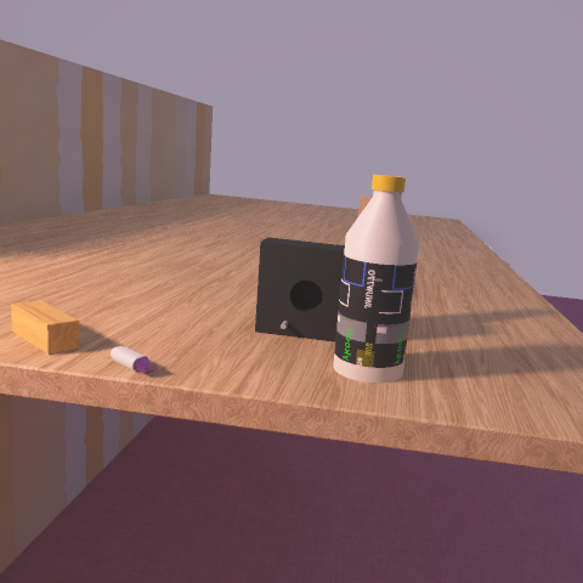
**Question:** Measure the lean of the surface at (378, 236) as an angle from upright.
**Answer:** 29°

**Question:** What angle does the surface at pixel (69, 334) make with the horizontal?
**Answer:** 90°

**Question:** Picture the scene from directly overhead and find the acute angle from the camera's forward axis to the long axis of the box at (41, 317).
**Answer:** 46°

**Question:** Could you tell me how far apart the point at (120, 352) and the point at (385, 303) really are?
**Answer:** 241 mm

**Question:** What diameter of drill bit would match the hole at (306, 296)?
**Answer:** 37 mm

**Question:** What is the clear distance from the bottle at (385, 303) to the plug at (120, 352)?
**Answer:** 164 mm

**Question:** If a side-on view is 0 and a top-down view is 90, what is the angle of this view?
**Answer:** 14°

